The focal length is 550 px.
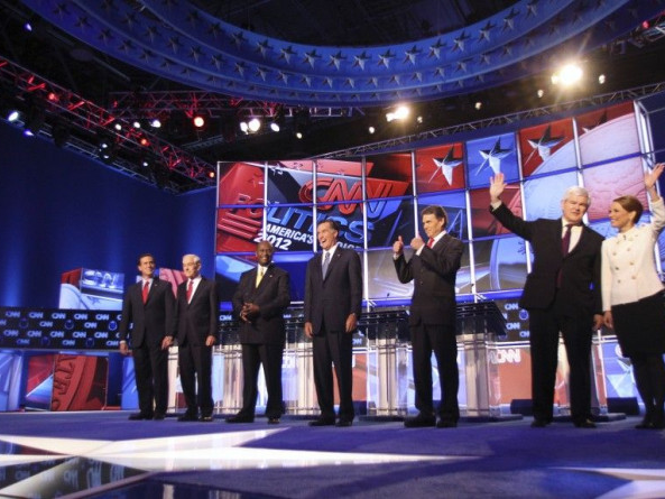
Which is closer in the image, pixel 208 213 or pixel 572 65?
pixel 572 65

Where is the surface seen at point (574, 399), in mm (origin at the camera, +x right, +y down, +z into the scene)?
(1478, 917, 3299)

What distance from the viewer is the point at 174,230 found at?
15.5 m

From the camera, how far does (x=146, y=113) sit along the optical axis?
12211 mm

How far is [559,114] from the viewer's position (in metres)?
11.2

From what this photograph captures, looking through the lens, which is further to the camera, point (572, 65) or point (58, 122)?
point (58, 122)

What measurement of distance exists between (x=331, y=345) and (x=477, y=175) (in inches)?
306

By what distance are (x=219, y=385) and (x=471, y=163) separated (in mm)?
7244

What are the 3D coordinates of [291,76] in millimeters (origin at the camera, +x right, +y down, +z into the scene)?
(-720, -3029, 9736)

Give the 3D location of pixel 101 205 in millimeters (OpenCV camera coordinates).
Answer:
(-5759, -1092, 14113)

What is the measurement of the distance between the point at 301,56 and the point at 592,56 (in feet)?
17.3

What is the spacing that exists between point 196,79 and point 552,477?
30.6 ft

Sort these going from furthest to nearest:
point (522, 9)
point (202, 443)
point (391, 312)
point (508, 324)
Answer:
point (508, 324), point (522, 9), point (391, 312), point (202, 443)

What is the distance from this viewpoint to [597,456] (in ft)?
6.36

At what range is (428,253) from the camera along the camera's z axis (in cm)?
371

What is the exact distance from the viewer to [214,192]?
49.2 ft

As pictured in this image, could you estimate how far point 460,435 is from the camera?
2851 millimetres

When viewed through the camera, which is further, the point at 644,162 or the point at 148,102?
the point at 148,102

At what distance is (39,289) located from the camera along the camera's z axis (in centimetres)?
1262

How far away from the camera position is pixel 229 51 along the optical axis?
8978 mm

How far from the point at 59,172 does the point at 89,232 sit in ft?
5.09

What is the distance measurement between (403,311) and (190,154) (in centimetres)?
1071

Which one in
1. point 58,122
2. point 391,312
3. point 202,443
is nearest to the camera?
point 202,443
